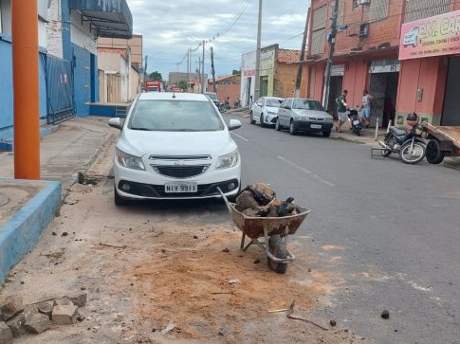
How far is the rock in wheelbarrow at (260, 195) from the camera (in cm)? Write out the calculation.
Edge pixels: (250, 184), (269, 203)
Real size ≈ 30.2 cm
Size in the image = √((269 − 250)² + (203 − 184)²) = 27 px
Focal length ≈ 540 px
Distance = focal length × real size ÷ size in the image = 540 × 30.2 ÷ 27 = 604.0 cm
